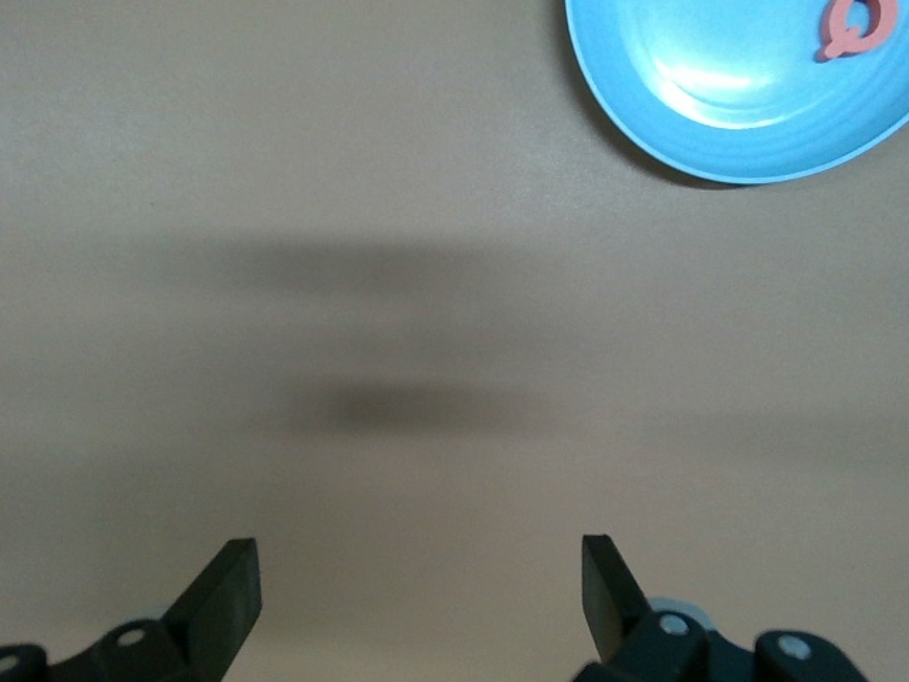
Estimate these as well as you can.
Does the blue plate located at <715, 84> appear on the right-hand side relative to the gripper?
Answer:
yes
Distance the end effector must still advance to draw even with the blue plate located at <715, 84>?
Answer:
0.141 m
